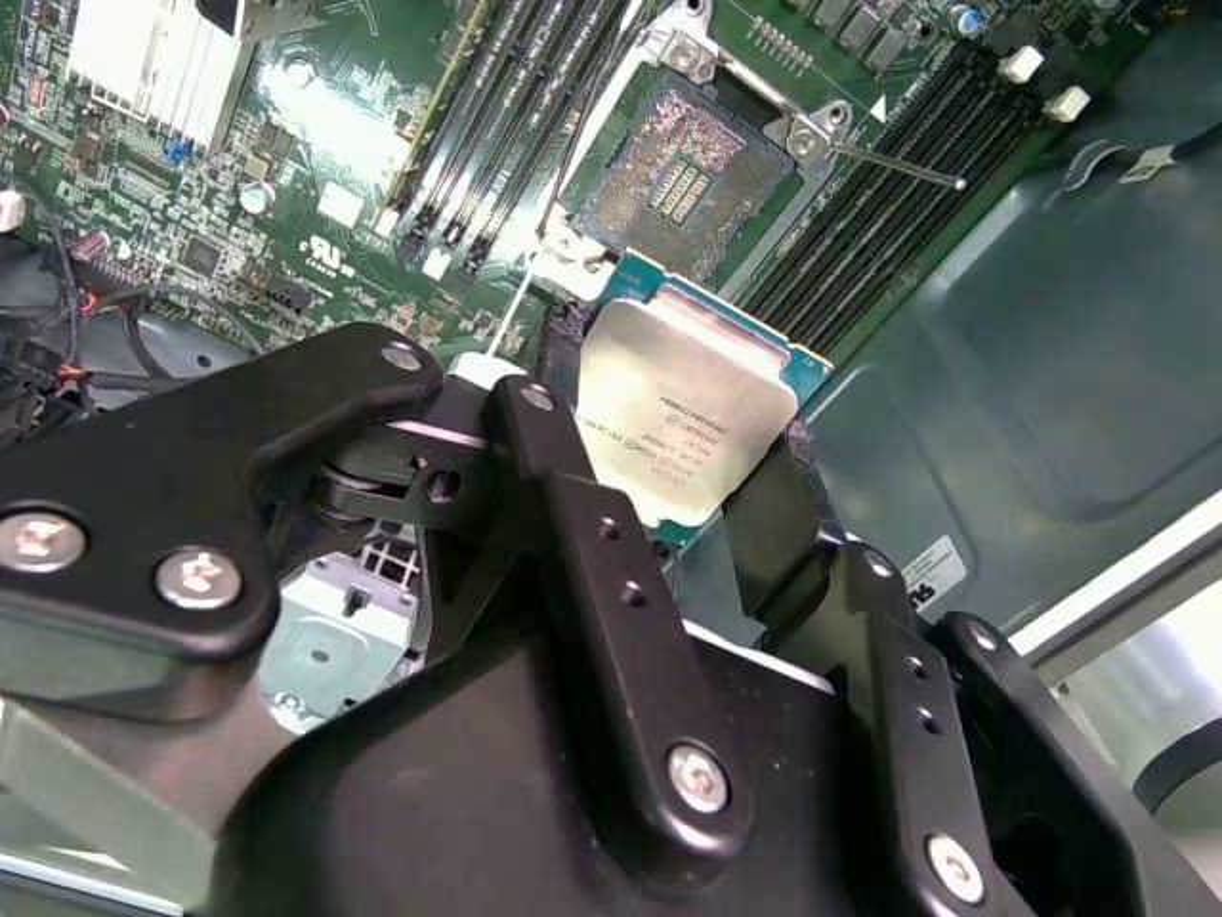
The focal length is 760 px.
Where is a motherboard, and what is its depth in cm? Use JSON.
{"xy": [327, 146], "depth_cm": 24.8}
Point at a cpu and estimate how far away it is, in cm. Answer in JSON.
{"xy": [690, 411], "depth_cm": 14.6}
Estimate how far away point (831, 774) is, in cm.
8.2
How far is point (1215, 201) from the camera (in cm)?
18.1
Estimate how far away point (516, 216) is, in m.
0.258
